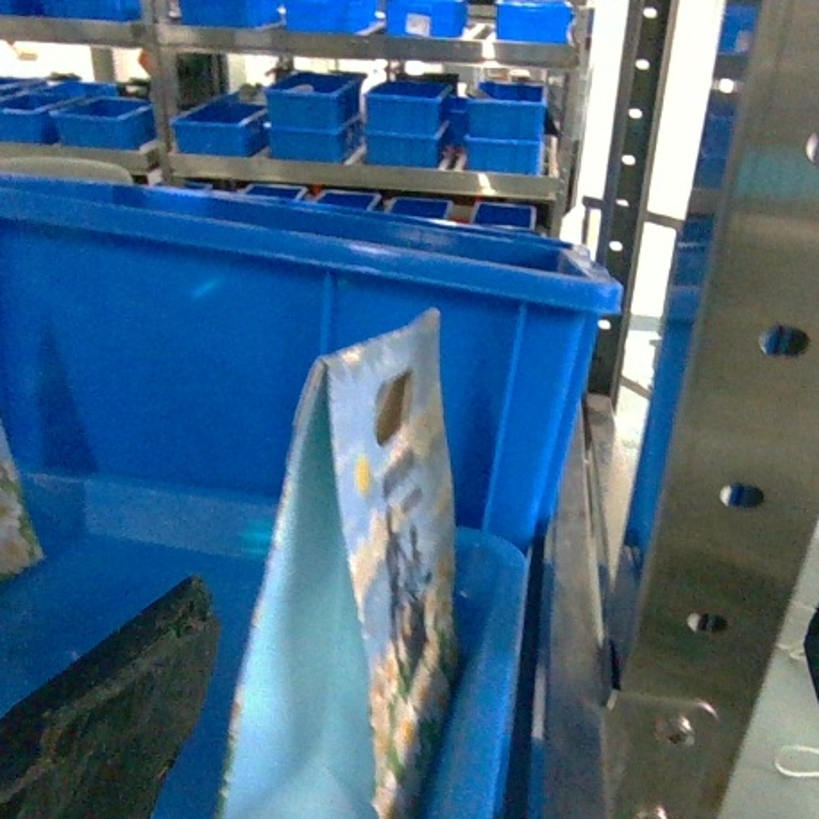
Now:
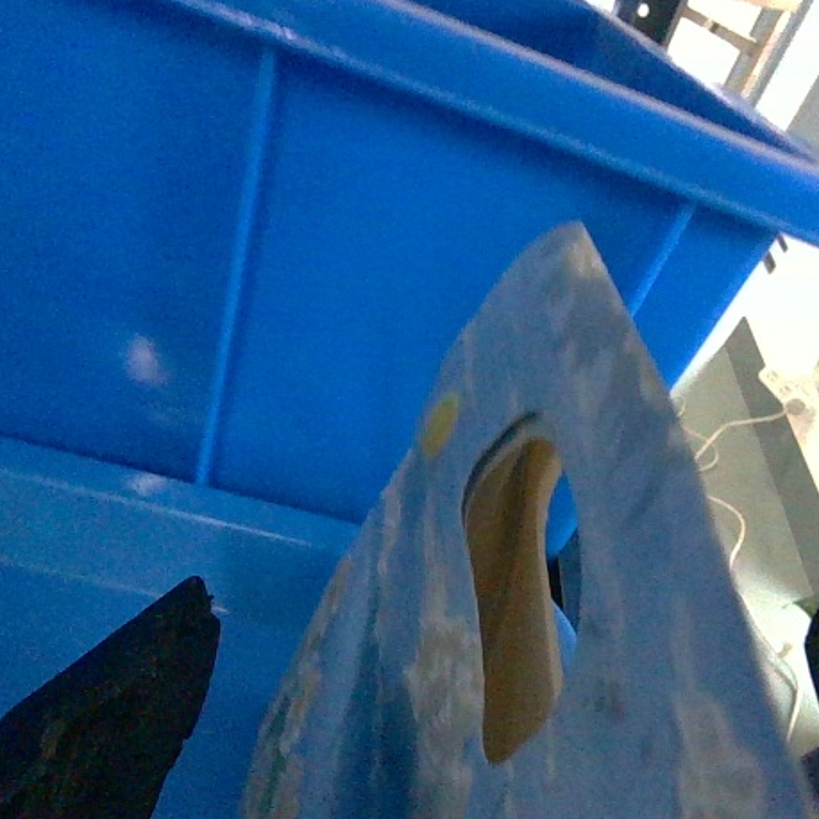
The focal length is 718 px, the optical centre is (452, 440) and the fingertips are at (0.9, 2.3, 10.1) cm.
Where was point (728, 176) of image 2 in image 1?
[535, 287]
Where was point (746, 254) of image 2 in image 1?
[568, 329]
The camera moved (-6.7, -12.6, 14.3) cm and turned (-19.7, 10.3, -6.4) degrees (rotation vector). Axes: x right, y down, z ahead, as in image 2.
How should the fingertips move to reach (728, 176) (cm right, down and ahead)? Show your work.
In image 1: (535, 287)
Lens distortion: small
Corrected for the turn = (535, 287) rotated by (19.7, -10.3, 6.4) degrees = (441, 3)
Disparity in x = 441 − 728 = -287 px
Pixels from centre = 441 − 452 = -11 px
Depth = (focal length × move right − pixels from centre × move ahead) / disparity = (718 × (-6.7) − (-11) × 14.3) / (-287) = (-4810.6 − (-157.3)) / (-287) = -4653.3 / (-287) = 16.2 cm
Right of the camera = (x − centre x) × depth / focal length = (728 − 452) × 16.2 / 718 = 6.2 cm
Down from the camera = (y − centre y) × depth / focal length = (176 − 440) × 16.2 / 718 = -6.0 cm
From the fingertips = (right, down, depth) − fingertips = (6.2, -6.0, 16.2) − (0.9, 2.3, 10.1) = (5.3, -8.3, 6.1) cm
If I closed now, would that point be between the fingertips? no
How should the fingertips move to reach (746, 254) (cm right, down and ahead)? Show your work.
In image 1: (568, 329)
Lens distortion: small
Corrected for the turn = (568, 329) rotated by (19.7, -10.3, 6.4) degrees = (471, 63)
Disparity in x = 471 − 746 = -275 px
Pixels from centre = 471 − 452 = 19 px
Depth = (focal length × move right − pixels from centre × move ahead) / disparity = (718 × (-6.7) − 19 × 14.3) / (-275) = (-4810.6 − 271.7) / (-275) = -5082.3 / (-275) = 18.5 cm
Right of the camera = (x − centre x) × depth / focal length = (746 − 452) × 18.5 / 718 = 7.6 cm
Down from the camera = (y − centre y) × depth / focal length = (254 − 440) × 18.5 / 718 = -4.8 cm
From the fingertips = (right, down, depth) − fingertips = (7.6, -4.8, 18.5) − (0.9, 2.3, 10.1) = (6.7, -7.1, 8.4) cm
If I closed now, would that point be between the fingertips? no
